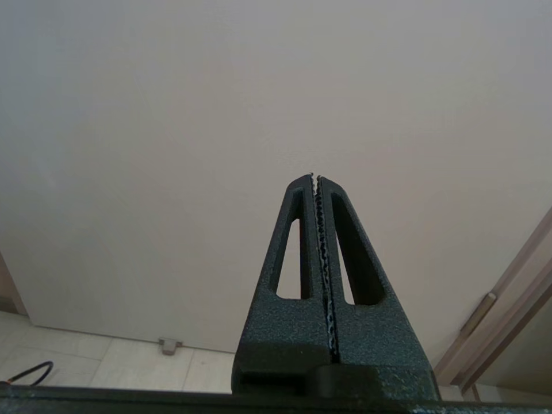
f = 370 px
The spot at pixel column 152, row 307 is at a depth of 76.8 centimeters.
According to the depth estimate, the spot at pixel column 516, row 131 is 46.7 centimeters from the camera.
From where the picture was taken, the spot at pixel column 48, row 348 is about 80.6 centimeters away.
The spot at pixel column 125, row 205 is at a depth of 60.9 centimeters.
